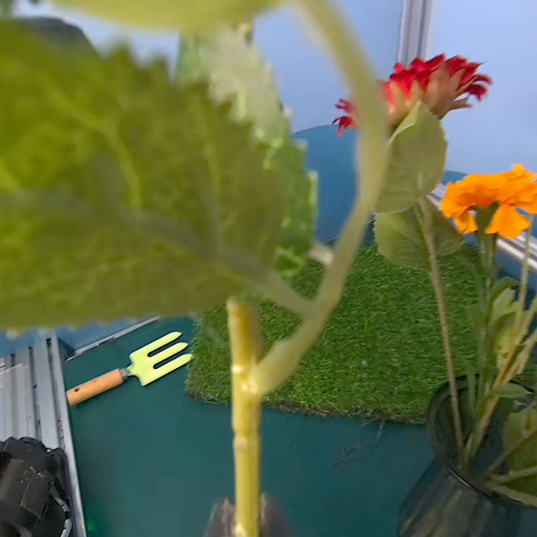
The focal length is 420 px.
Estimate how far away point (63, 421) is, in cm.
64.0
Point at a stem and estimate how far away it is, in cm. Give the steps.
Location: (424, 206)
Edge pixels: (423, 197), (462, 452)
Apparent span = √((462 − 423)² + (452 − 197)²) = 258 px
True span ≈ 18.6 cm
Depth = focal length × true span / apparent span = 420 × 18.6 / 258 = 30.3 cm
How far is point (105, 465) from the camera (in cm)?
58.2
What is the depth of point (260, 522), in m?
0.082
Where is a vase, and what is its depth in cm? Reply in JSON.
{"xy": [458, 525], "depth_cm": 36.4}
